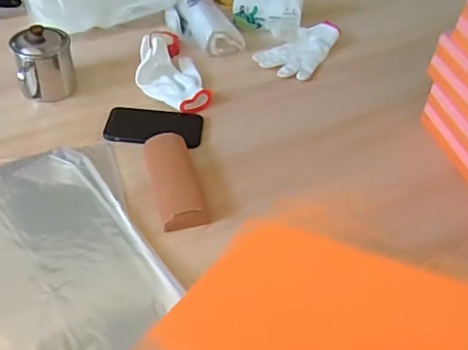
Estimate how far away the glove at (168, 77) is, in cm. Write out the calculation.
Endpoints: (140, 44), (210, 102)
Physical span ≈ 17.5 cm
Apparent span = √((210 − 140)² + (102 − 44)²) = 91 px
Focal length ≈ 480 px
Distance = focal length × physical span ÷ apparent span = 480 × 17.5 ÷ 91 = 92.3 cm
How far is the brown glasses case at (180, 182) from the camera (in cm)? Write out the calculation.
Endpoints: (160, 133), (187, 228)
Physical span ≈ 14.4 cm
Apparent span = √((187 − 160)² + (228 − 133)²) = 99 px
Distance = focal length × physical span ÷ apparent span = 480 × 14.4 ÷ 99 = 69.8 cm
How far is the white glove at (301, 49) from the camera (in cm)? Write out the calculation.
Endpoints: (263, 67), (337, 26)
Physical span ≈ 18.7 cm
Apparent span = √((337 − 263)² + (67 − 26)²) = 85 px
Distance = focal length × physical span ÷ apparent span = 480 × 18.7 ÷ 85 = 105.6 cm
